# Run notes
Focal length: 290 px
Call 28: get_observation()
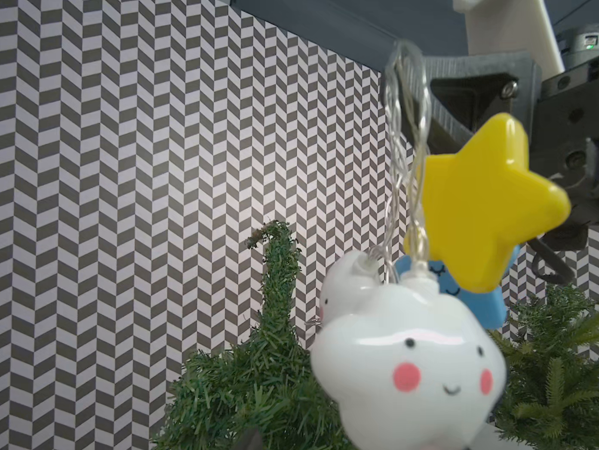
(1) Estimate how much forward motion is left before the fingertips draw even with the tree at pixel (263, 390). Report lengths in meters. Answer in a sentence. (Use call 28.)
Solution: Counting only the direction the gripper points, the tree at pixel (263, 390) is ahead of the jaw tips by 0.103 m.
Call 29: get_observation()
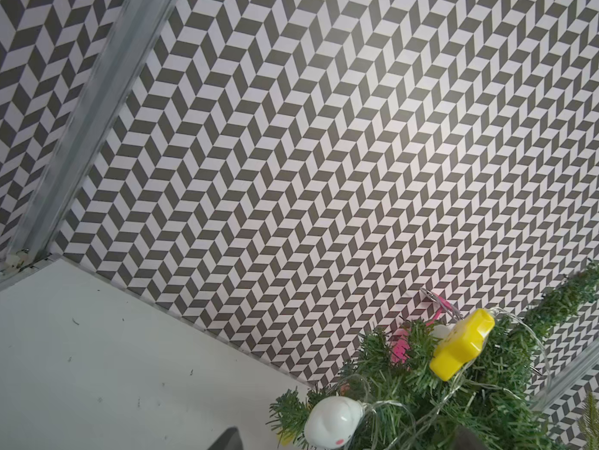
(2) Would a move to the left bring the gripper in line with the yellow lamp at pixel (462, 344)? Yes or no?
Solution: no
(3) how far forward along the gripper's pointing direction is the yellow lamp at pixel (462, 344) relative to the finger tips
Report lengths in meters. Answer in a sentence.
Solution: The approach depth from the fingertips to the yellow lamp at pixel (462, 344) is about 0.093 m.
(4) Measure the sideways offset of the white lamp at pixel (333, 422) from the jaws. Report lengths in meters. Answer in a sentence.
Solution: Measured sideways from the fingers, the position of the white lamp at pixel (333, 422) is 0.009 m right.
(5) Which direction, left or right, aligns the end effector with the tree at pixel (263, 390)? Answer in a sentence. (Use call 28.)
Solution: For alignment with the tree at pixel (263, 390), the direction of travel is left.
